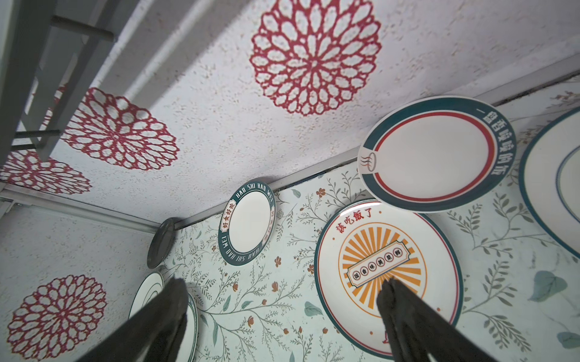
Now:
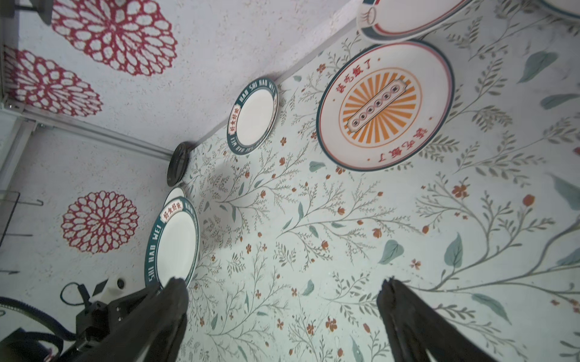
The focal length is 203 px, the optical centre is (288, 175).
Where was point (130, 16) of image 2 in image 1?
[135, 130]
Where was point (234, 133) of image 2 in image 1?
[226, 231]
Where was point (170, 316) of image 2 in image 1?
on the gripper
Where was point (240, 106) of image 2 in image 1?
[236, 202]
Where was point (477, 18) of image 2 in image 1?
[476, 204]
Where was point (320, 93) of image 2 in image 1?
[319, 221]
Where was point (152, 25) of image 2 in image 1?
[156, 137]
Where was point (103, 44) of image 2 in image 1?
[103, 147]
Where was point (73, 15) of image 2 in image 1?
[77, 127]
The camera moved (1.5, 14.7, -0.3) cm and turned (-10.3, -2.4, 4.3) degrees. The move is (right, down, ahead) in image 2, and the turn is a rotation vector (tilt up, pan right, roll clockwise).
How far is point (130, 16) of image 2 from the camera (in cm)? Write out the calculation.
In image 1: (135, 130)
Lens distortion: small, but non-square pixels can throw off triangulation
Depth by eye ≈ 36.2 cm
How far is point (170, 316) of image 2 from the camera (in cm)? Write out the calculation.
In image 1: it moves with the camera, so can't triangulate
Depth by eye ≈ 8.2 cm
